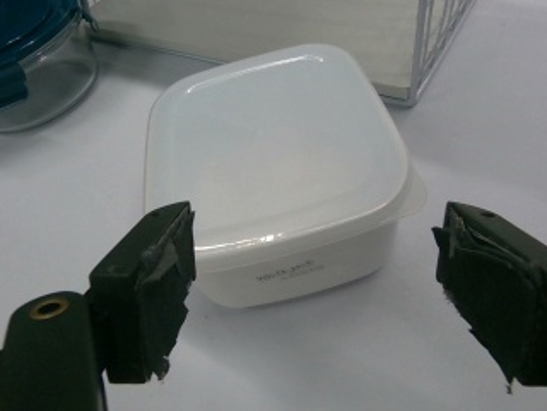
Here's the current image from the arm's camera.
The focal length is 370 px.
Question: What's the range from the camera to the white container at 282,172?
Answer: Along the camera's viewing axis, the white container at 282,172 is 15.7 centimetres out.

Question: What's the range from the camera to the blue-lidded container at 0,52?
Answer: Along the camera's viewing axis, the blue-lidded container at 0,52 is 27.9 centimetres out.

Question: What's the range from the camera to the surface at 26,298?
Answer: Along the camera's viewing axis, the surface at 26,298 is 22.6 centimetres out.

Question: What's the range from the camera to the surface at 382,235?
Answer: Along the camera's viewing axis, the surface at 382,235 is 15.5 centimetres out.

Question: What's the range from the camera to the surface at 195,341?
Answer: Along the camera's viewing axis, the surface at 195,341 is 18.9 centimetres out.

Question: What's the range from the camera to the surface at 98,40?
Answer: Along the camera's viewing axis, the surface at 98,40 is 40.8 centimetres out.

